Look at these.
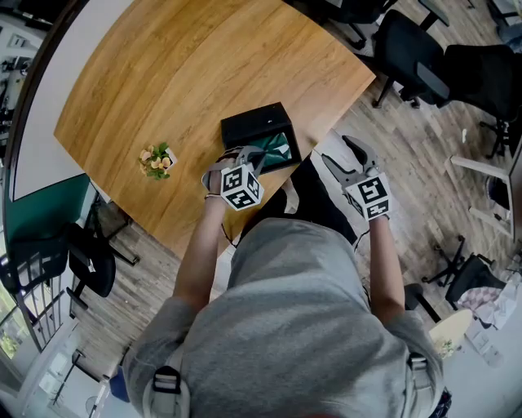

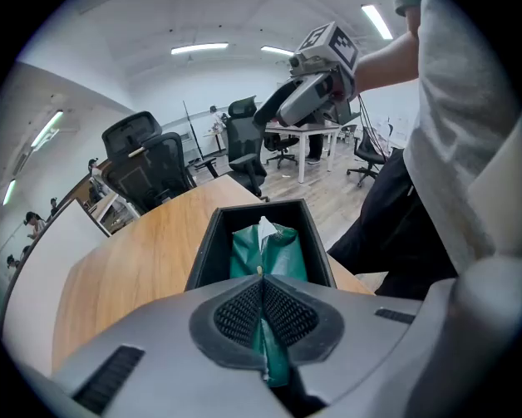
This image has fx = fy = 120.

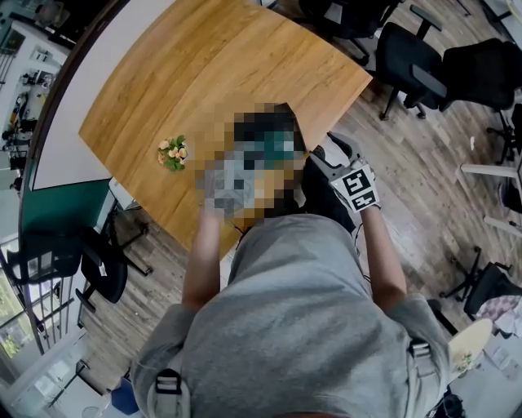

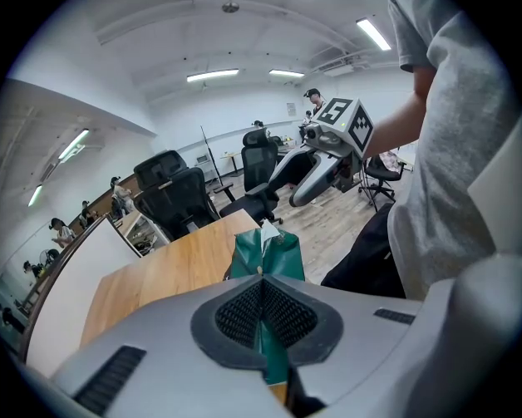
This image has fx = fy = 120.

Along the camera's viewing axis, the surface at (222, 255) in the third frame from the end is 160 millimeters out.
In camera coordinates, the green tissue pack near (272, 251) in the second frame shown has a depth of 133 millimeters.
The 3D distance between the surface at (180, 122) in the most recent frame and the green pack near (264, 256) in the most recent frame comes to 4650 millimeters.
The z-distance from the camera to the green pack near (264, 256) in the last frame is 126 millimeters.
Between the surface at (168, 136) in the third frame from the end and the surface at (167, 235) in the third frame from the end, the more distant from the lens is the surface at (168, 136) in the third frame from the end.
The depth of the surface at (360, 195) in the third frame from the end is 1424 millimeters.
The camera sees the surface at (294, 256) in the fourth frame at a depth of 131 millimeters.
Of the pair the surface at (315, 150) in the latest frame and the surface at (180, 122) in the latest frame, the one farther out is the surface at (180, 122) in the latest frame.
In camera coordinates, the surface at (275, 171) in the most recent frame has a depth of 235 millimeters.
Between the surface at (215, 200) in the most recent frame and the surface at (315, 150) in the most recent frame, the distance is 3047 millimeters.
